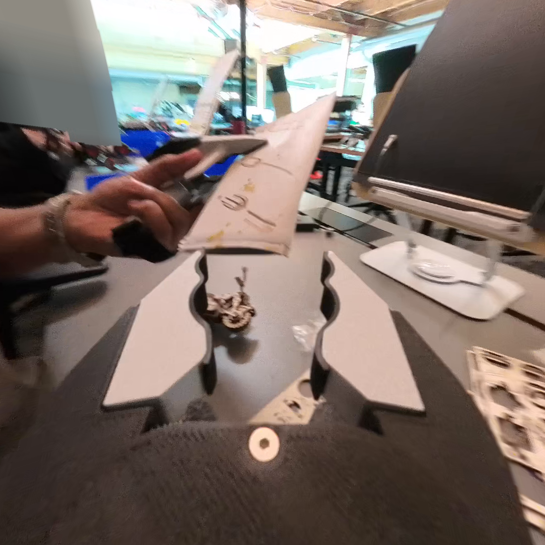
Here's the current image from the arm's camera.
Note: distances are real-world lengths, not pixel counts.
Query: How far is the point at column 8, row 538 located from the point at column 535, row 299? Use a full sentence.
Result: The direct distance between the point at column 8, row 538 and the point at column 535, row 299 works out to 0.597m.
Query: How distant is the point at column 230, row 470 from the point at column 427, row 192? Use a full sentence.
Result: Going straight from the point at column 427, row 192 to the point at column 230, row 470 covers 0.420m.
Query: Give me the depth of the point at column 8, row 538. Use a full sentence.
Result: From the lens, the point at column 8, row 538 is about 0.040m away.
Query: Am I right that the point at column 427, row 192 is closer to the camera than the point at column 421, row 261, or not?
Result: yes
Query: What is the true 3D distance from the point at column 133, row 28 to the point at column 421, row 261? Use a full sentence.
Result: Going straight from the point at column 133, row 28 to the point at column 421, row 261 covers 6.639m.
Query: Compute the depth of the point at column 133, row 28 in camera coordinates. Use a full sentence.
Result: The point at column 133, row 28 sits 4.499m from the camera.
